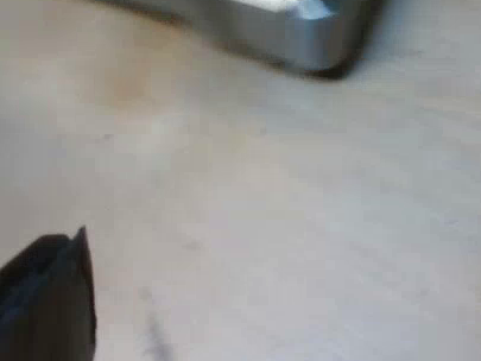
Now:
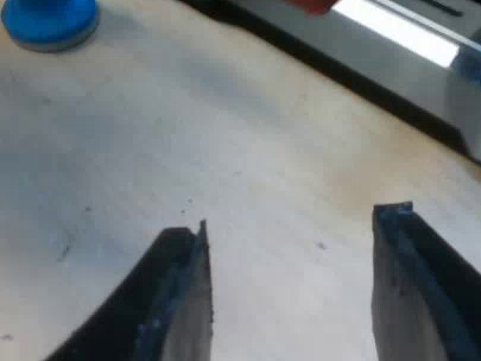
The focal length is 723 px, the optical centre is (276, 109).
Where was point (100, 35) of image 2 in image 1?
out of view
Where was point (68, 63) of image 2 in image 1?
out of view
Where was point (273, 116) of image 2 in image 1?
[43, 50]
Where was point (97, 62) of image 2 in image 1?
out of view
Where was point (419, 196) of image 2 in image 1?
[171, 79]
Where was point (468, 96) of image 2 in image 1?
out of view
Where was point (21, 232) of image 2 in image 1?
out of view
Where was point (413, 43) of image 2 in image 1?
out of view
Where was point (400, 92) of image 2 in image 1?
[128, 0]
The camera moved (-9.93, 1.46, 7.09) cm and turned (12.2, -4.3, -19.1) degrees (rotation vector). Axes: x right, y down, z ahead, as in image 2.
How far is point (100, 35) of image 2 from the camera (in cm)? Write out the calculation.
In image 1: out of view, so can't triangulate
Estimated depth ≈ 40.7 cm
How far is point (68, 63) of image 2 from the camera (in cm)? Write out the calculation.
In image 1: out of view, so can't triangulate
Estimated depth ≈ 39.2 cm
